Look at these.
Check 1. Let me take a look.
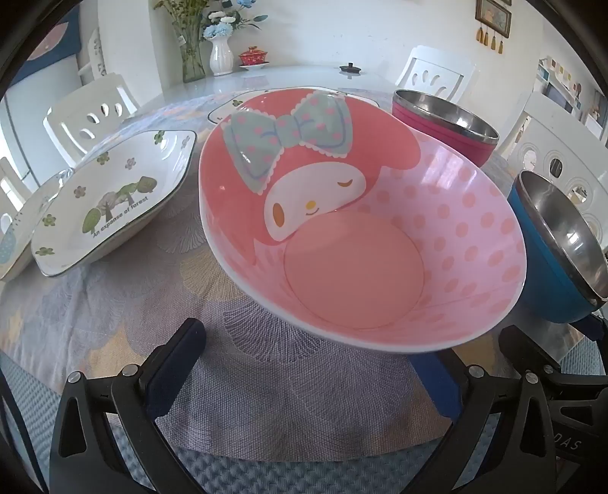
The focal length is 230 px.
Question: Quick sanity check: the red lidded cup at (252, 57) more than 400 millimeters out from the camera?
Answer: yep

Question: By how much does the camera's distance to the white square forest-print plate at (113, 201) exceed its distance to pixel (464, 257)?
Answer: 73 millimeters

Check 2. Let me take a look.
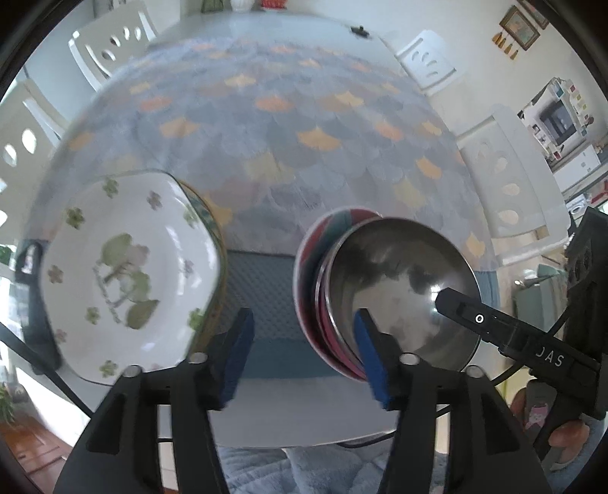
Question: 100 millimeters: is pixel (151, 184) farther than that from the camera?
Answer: yep

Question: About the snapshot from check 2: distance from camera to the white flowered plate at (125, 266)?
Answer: 170 millimeters

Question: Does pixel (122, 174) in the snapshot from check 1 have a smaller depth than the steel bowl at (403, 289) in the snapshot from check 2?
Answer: nope

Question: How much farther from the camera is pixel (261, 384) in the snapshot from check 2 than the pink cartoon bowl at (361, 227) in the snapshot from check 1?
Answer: 48 millimeters

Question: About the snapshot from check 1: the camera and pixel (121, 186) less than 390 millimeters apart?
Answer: yep

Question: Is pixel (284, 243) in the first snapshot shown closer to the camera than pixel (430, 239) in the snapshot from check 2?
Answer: yep

